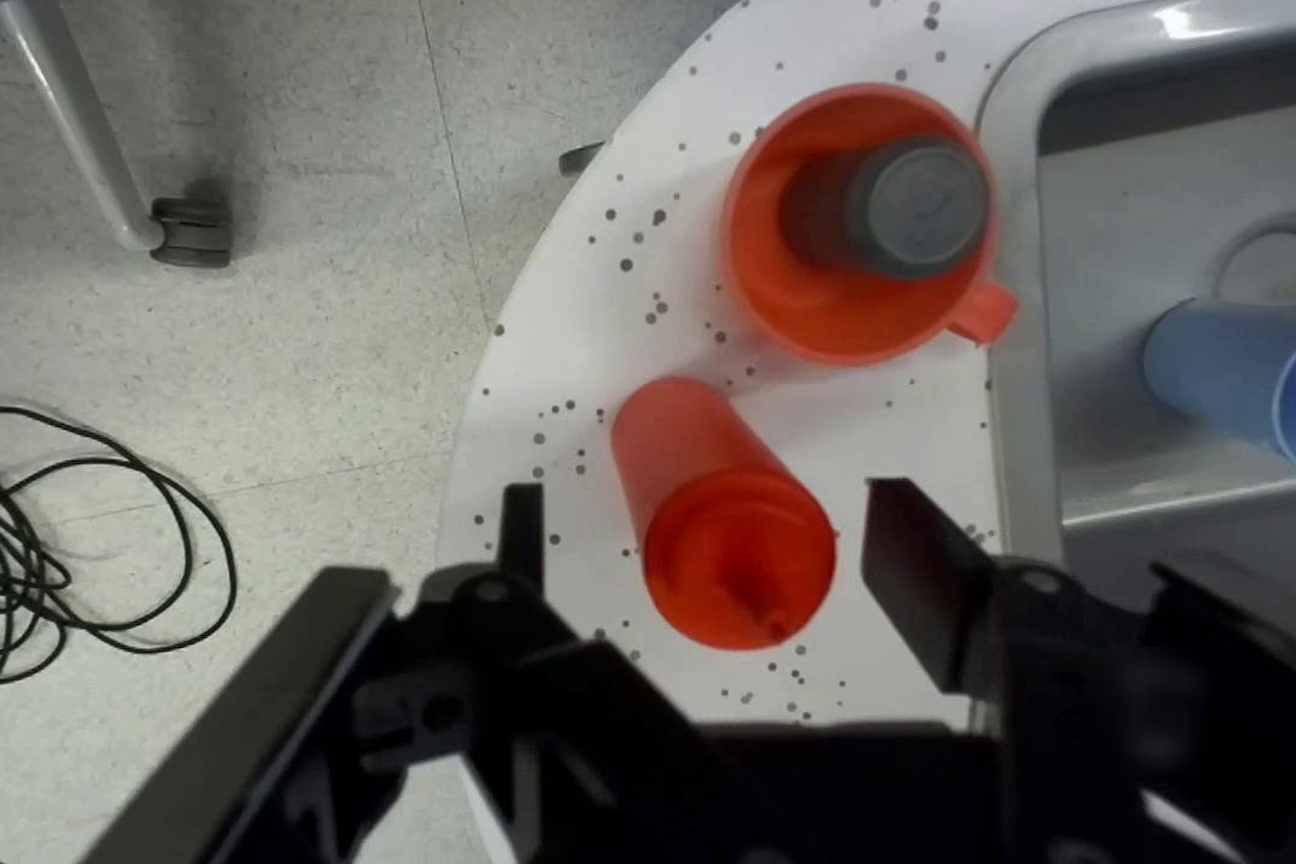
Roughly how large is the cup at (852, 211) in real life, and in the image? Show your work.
Real size: about 5.6 cm
Endpoints: (807, 98), (907, 350)
Apparent size = sqrt((907 - 807)^2 + (350 - 98)^2) = 271 px
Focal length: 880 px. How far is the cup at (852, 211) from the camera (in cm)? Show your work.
Depth = focal length * real size / apparent size = 880 * 5.6 / 271 = 18.2 cm
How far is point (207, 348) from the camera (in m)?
0.793
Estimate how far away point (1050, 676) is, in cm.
9.6
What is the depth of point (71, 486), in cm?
82.3
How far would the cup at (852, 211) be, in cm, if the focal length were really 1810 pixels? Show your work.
Depth = focal length * real size / apparent size = 1810 * 5.6 / 271 = 37.4 cm
